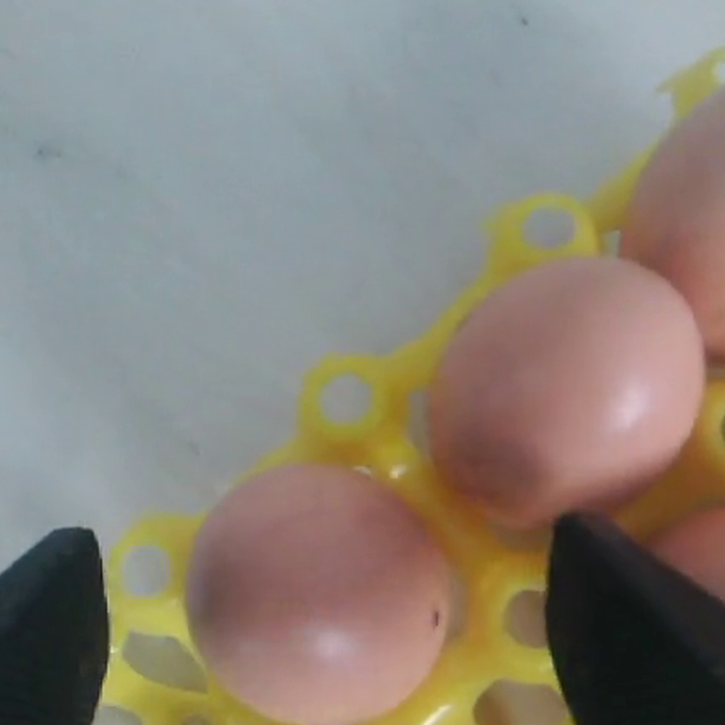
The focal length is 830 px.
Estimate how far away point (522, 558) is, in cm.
14.3
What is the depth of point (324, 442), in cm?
15.0
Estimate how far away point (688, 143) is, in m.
0.14
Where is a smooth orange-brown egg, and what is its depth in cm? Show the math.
Pixel: (319, 593)
Opposite edges: (223, 502), (411, 691)
Size in pixels = √((411 - 223)² + (691 - 502)²) = 267 px
Actual size ≈ 4.1 cm
Distance = focal length · actual size / size in pixels = 830 · 4.1 / 267 = 12.7 cm
